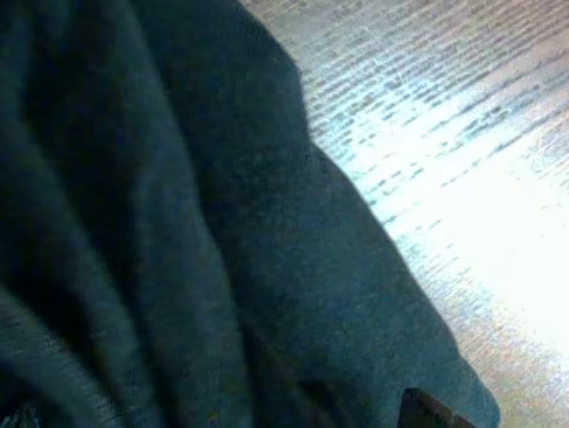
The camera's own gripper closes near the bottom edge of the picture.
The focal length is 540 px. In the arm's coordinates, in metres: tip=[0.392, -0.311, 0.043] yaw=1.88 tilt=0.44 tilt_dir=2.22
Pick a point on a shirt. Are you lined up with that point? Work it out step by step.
Shirt: pixel (106, 229)
Where the gripper would land: (165, 343)
Gap right in the image ~ -0.010 m
Gap up in the image ~ 0.026 m
Image right, in the arm's axes = (cos(yaw), sin(yaw)) = (cos(1.88), sin(1.88)) = (-0.304, 0.953)
Image up, in the arm's axes = (-sin(yaw), cos(yaw)) = (-0.953, -0.304)
Move = gap right * image right + gap up * image up = -0.010 * (-0.304, 0.953) + 0.026 * (-0.953, -0.304) = (-0.022, -0.017) m
Target = tip + move = (0.392, -0.311) + (-0.022, -0.017) = (0.370, -0.328) m
Distance to move = sqrt((-0.022)**2 + (-0.017)**2) = 0.028 m
Lined up (within 0.02 m)? 0.028 >= 0.02, so no
